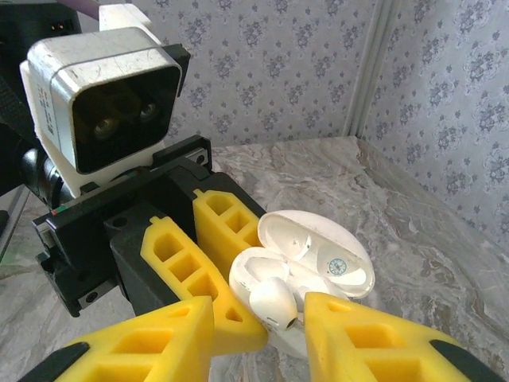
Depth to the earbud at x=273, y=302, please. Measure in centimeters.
It's roughly 10.0cm from the lens.

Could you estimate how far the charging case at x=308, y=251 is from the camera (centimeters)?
I'd say 11.8cm.

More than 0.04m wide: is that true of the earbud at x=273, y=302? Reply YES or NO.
NO

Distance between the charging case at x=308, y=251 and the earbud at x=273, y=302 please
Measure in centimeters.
Somewhere around 2.6cm.

